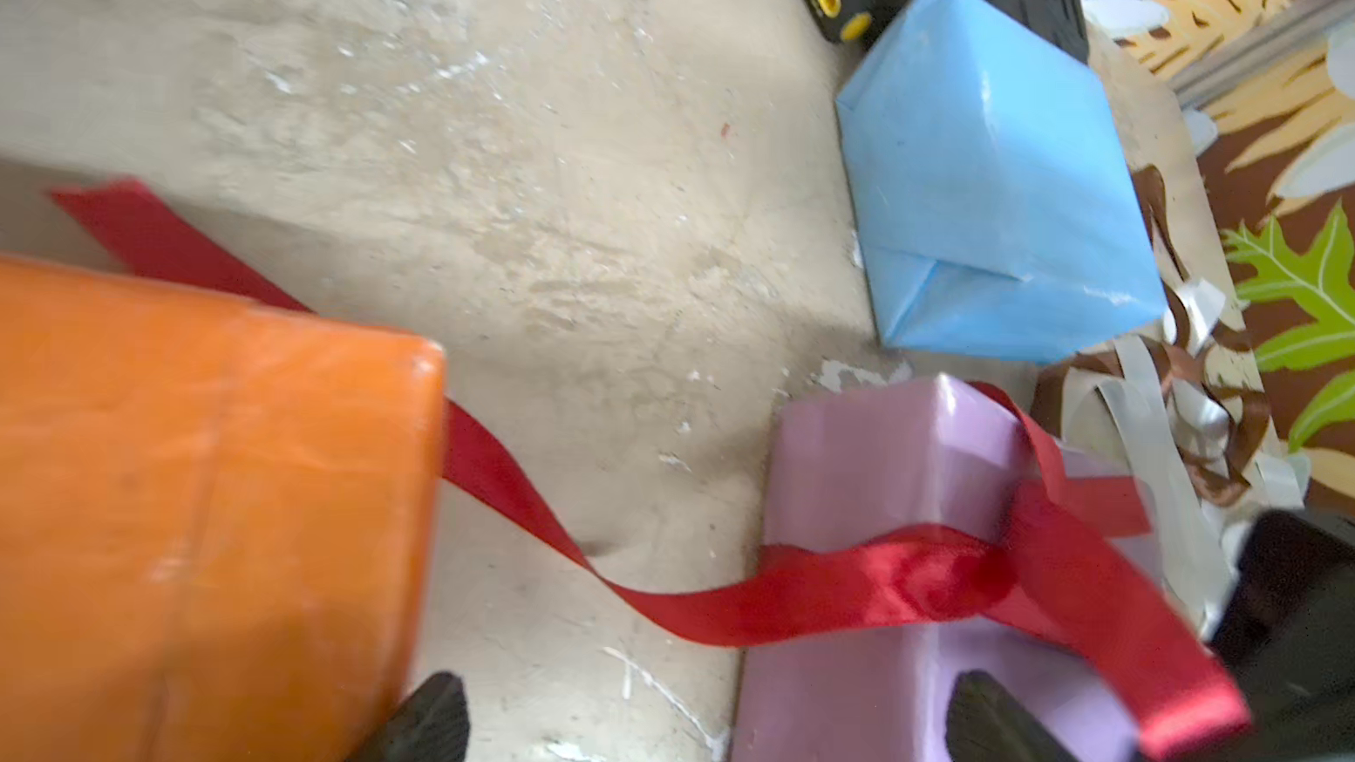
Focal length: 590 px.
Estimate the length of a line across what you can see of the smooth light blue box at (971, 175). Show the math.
True size ≈ 14.2 cm
Edges: (855, 205), (1118, 139)
Size in the image = sqrt((1118 - 855)^2 + (205 - 139)^2) = 271 px
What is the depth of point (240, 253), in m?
0.158
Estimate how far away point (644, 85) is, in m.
0.249
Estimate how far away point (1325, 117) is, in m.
0.616
